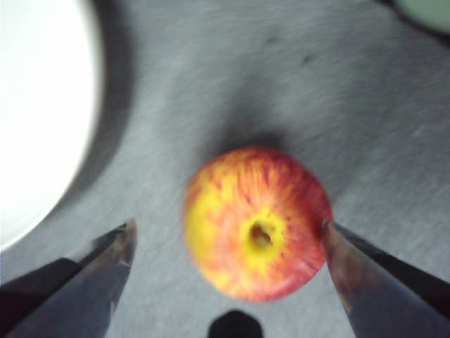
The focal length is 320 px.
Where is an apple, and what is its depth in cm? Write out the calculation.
Position in the image: (256, 209)
Endpoints: (223, 154), (292, 292)
Apparent size = sqrt((292 - 223)**2 + (292 - 154)**2) = 154 px
Physical size ~ 6.7 cm
Distance from the camera = focal length * physical size / apparent size = 320 * 6.7 / 154 = 13.9 cm
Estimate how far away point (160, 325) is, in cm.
20.5
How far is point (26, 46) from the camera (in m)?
0.18
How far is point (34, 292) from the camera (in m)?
0.07
